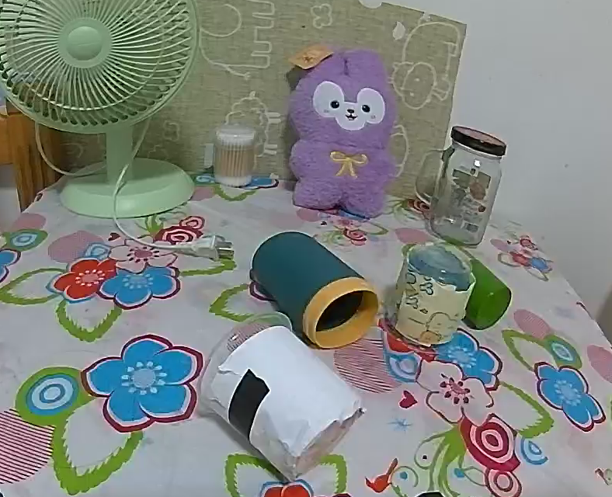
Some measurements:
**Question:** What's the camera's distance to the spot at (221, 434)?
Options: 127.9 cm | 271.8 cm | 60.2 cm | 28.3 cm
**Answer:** 28.3 cm

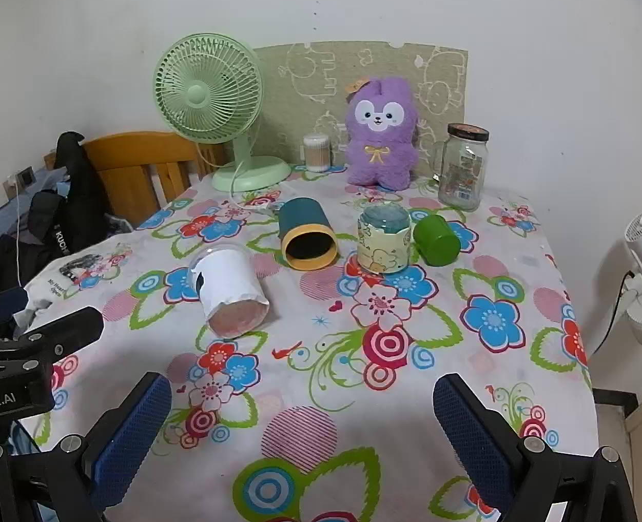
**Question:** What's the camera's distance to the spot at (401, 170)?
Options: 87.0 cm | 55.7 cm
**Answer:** 55.7 cm

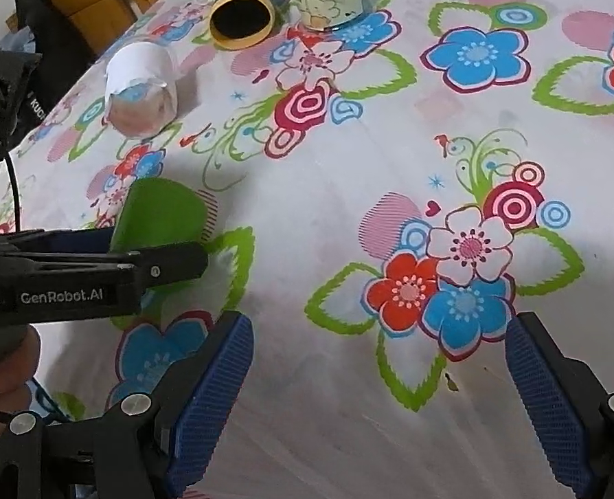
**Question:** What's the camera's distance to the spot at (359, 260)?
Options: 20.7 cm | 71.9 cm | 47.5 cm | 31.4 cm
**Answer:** 20.7 cm

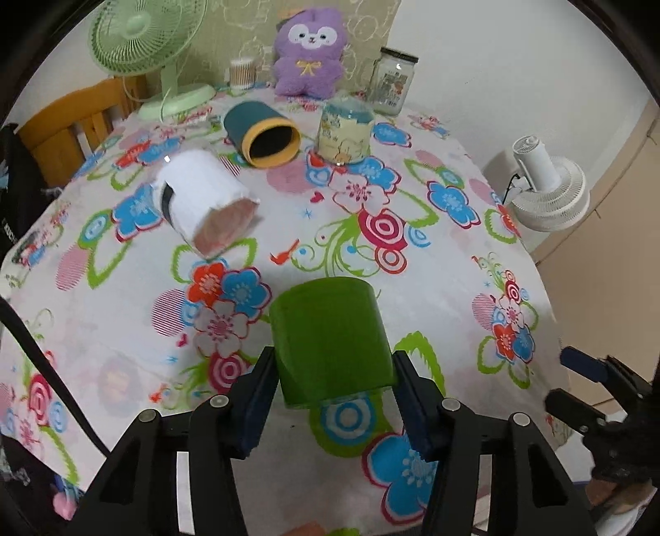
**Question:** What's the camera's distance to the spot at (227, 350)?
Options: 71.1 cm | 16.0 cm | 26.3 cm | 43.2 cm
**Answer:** 16.0 cm

